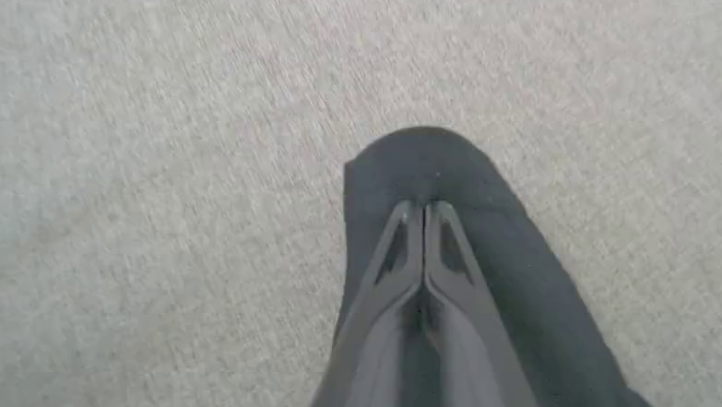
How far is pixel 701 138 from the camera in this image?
16.5cm

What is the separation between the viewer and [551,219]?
156 millimetres

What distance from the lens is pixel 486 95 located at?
0.567ft

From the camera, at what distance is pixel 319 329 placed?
6.05 inches

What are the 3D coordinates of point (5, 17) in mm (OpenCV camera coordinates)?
(-160, -84, 214)

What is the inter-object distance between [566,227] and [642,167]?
41 millimetres

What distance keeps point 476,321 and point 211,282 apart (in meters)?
0.11

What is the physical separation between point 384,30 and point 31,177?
14.7 cm

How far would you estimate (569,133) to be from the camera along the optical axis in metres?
0.17

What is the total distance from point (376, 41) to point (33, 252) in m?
0.15

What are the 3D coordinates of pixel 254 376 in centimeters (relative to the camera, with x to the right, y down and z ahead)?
(-3.2, 5.3, 15.3)

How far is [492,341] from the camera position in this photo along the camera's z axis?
2.69 inches

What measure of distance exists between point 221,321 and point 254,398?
0.03 metres

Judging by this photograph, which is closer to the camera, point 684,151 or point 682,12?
point 684,151

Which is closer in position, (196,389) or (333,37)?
(196,389)

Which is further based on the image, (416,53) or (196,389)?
(416,53)

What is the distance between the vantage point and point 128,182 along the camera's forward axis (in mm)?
178

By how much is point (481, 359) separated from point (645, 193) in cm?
13.0

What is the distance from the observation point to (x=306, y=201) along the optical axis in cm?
16.5

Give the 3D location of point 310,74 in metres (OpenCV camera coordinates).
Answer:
(-0.020, -0.051, 0.181)

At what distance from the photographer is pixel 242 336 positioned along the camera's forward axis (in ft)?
0.51
